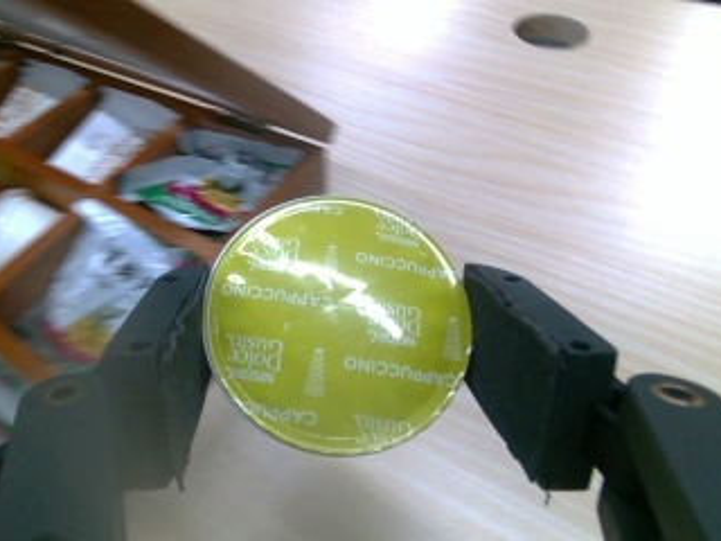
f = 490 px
For the round yellow-green foil-topped coffee capsule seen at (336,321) to get to the wooden box seen at (224,100), it must be dragged across the image to the left.
In this shot, the vertical image direction of the wooden box seen at (224,100) with respect to the round yellow-green foil-topped coffee capsule is up.
toward the round yellow-green foil-topped coffee capsule, the camera-relative depth direction for the wooden box seen at (224,100): closer
